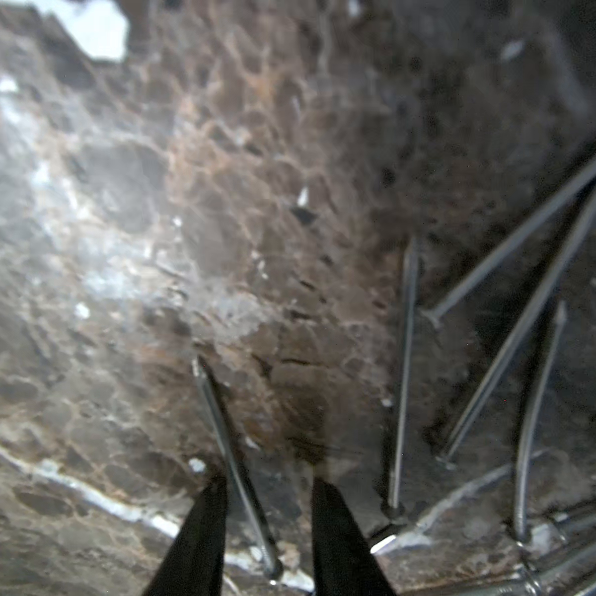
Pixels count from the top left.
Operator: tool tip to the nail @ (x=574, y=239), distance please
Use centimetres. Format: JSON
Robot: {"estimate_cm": 9.4}
